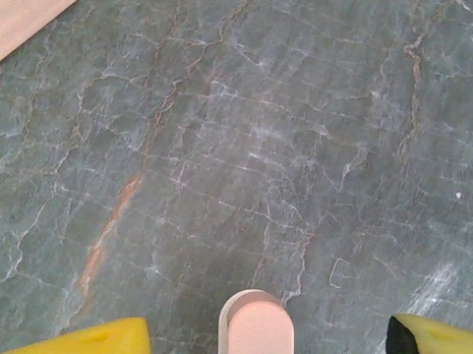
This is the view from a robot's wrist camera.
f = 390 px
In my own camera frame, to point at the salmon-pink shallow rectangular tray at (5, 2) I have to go up.
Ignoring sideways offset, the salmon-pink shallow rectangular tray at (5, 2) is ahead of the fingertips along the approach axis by ten centimetres.
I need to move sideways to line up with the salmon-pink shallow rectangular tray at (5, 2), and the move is eleven centimetres to the left.
